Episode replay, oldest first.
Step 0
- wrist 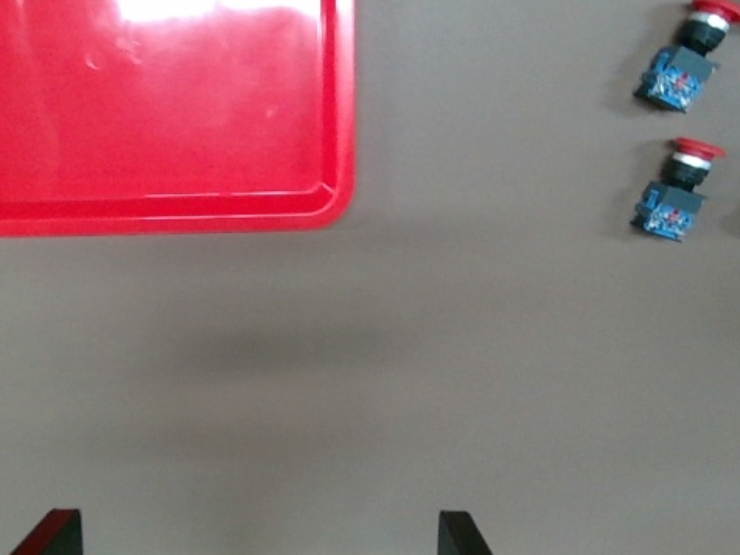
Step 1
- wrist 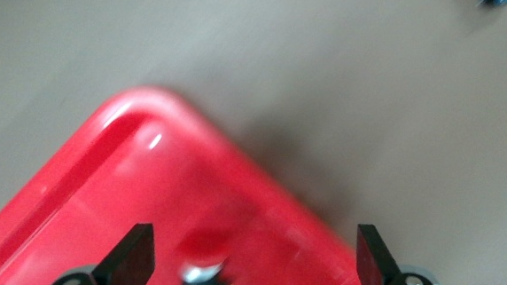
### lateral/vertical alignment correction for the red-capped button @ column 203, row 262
Left: 43 mm, then down: 58 mm.

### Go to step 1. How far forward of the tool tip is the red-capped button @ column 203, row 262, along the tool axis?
~73 mm.

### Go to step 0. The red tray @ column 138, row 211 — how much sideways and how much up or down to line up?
Left: 119 mm, then up: 102 mm.

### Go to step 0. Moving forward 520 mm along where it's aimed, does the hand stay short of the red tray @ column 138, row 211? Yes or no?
No.

